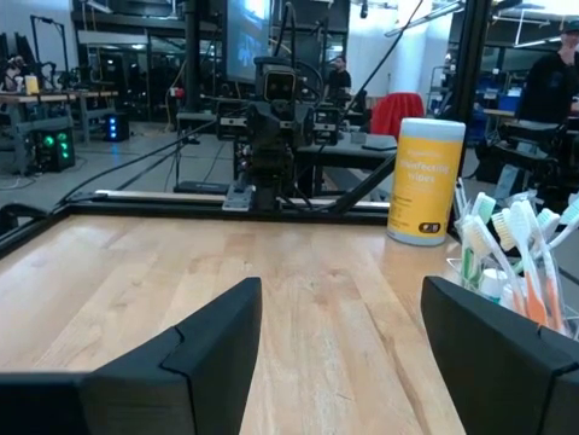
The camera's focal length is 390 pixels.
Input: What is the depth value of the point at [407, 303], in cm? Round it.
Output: ~49 centimeters
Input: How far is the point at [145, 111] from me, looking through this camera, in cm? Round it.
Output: ~546 centimeters
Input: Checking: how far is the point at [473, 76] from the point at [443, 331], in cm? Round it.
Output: ~73 centimeters
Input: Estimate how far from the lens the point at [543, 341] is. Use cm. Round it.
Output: ~7 centimeters
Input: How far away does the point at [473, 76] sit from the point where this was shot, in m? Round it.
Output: ~0.70 meters
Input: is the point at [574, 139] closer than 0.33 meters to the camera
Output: No
